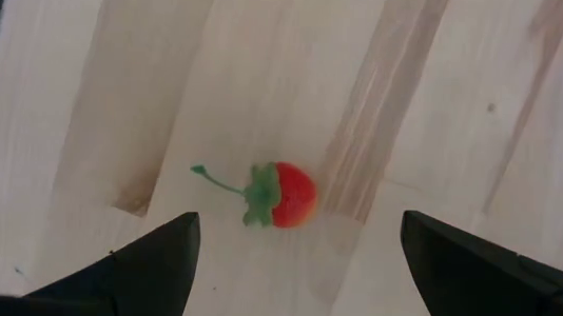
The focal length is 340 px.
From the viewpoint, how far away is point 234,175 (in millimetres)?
149

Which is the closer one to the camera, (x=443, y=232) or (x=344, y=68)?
(x=443, y=232)

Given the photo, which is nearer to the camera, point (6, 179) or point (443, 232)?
point (443, 232)

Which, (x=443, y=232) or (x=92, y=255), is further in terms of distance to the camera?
(x=92, y=255)

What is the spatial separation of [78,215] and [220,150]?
0.074m

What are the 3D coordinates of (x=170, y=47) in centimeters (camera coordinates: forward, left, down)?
(14.7, 4.8, -4.8)

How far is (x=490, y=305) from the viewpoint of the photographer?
0.070 metres

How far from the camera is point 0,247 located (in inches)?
6.09

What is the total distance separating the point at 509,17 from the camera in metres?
0.142

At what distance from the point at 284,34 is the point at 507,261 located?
0.114 m

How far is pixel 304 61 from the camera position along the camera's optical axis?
146 mm

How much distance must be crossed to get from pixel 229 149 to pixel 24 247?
10.9 cm

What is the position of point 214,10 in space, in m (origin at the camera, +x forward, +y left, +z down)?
(0.146, 0.029, -0.063)

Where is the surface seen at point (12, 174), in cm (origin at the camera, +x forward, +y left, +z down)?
(15.2, 12.5, 0.8)

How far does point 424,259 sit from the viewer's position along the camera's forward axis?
9.3 centimetres

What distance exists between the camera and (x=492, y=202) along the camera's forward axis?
0.483 ft

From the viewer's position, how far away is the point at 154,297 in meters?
0.071

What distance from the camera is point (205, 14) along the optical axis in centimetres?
14.6
